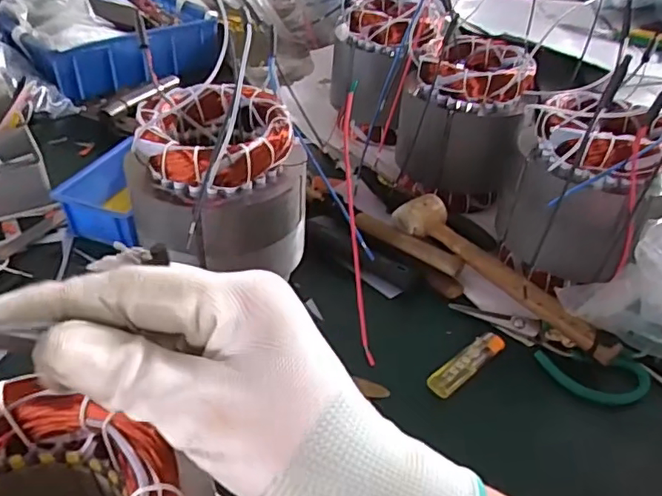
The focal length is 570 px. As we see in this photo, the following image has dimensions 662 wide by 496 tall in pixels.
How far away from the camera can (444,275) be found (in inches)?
23.34

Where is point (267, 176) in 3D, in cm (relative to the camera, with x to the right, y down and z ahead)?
(-5.6, -6.3, 50.3)

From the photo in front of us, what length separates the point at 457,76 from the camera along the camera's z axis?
0.622 meters

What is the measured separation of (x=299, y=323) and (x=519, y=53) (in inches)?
23.04

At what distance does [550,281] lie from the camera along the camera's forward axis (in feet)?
1.921

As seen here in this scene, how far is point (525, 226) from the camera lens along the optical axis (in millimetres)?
563

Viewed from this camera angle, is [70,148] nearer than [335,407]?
No

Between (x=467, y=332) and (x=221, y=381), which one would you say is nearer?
(x=221, y=381)

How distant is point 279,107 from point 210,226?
124mm

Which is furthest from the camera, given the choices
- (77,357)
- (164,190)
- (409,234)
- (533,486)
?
(409,234)

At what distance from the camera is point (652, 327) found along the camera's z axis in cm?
50.7

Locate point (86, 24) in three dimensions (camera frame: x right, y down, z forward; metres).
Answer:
(-0.380, -0.349, 0.903)

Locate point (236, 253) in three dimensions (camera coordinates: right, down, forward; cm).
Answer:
(-8.2, 0.5, 50.2)

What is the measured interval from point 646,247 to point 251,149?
33.3cm

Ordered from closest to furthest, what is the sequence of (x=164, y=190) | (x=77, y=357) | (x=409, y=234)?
(x=77, y=357), (x=164, y=190), (x=409, y=234)

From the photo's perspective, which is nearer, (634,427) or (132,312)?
(132,312)

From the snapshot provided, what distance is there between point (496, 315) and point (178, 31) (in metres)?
0.725

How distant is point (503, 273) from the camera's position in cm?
57.3

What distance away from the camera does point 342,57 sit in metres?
0.800

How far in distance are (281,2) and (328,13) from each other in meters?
0.147

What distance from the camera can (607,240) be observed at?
0.524 meters

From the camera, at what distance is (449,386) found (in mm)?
491

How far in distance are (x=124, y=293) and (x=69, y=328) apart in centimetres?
1.9
